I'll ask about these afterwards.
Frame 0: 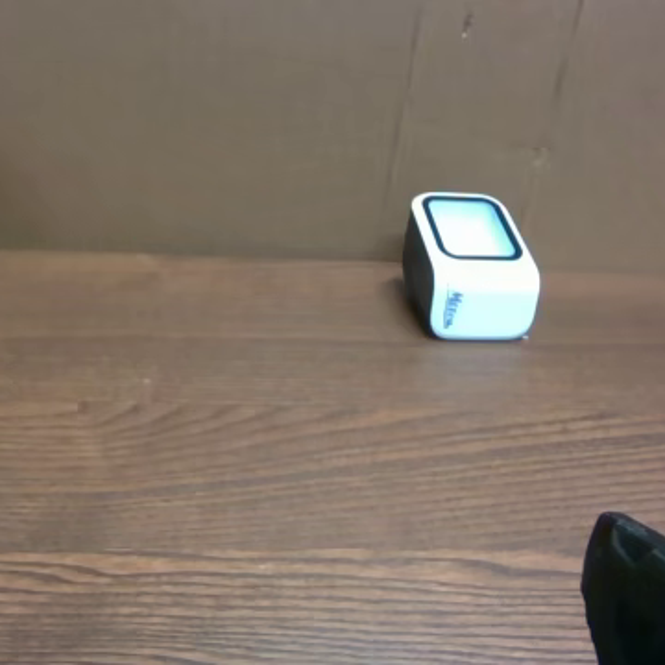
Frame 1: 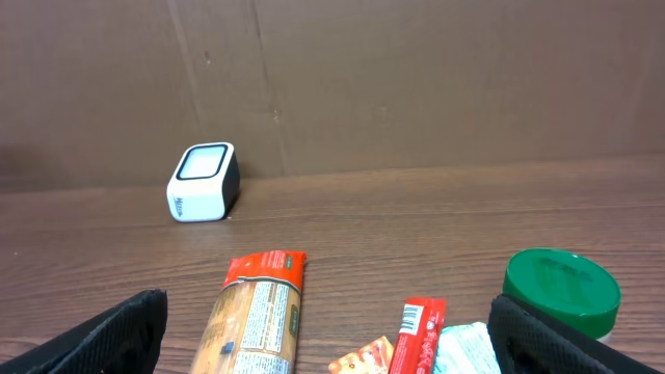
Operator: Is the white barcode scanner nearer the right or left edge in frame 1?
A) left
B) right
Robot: A) left
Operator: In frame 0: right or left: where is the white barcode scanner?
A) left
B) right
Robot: B) right
